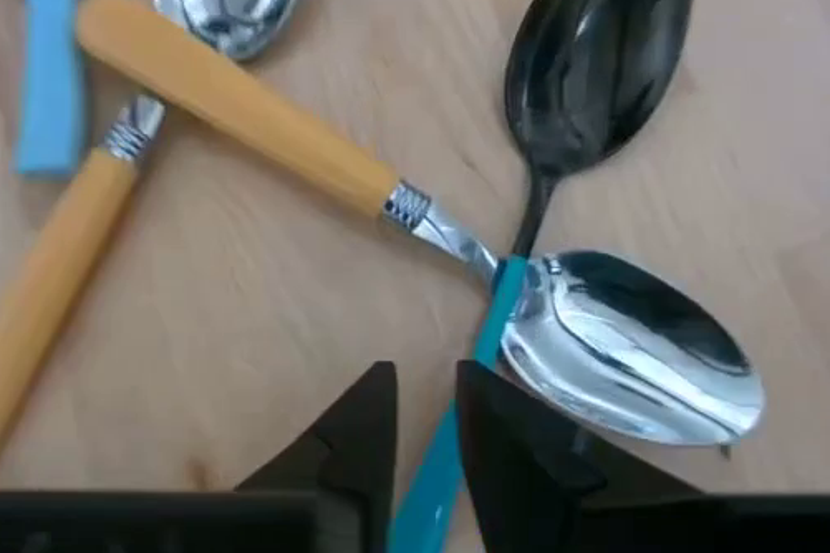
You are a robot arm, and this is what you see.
| tool tip to the blue spoon handle located at (423, 479) | 3.0 centimetres |
